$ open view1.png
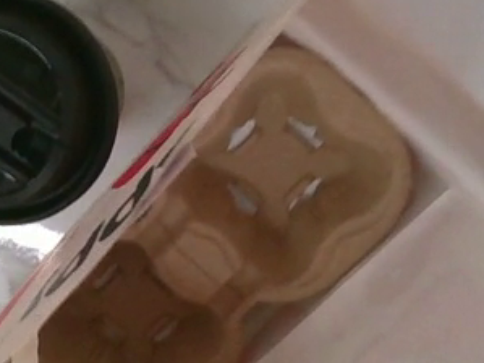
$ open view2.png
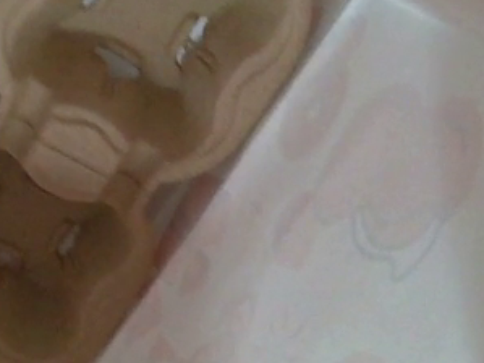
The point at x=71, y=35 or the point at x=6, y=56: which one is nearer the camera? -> The point at x=6, y=56
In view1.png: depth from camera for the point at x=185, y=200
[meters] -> Approximately 0.313 m
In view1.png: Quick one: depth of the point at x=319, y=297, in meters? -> Approximately 0.324 m
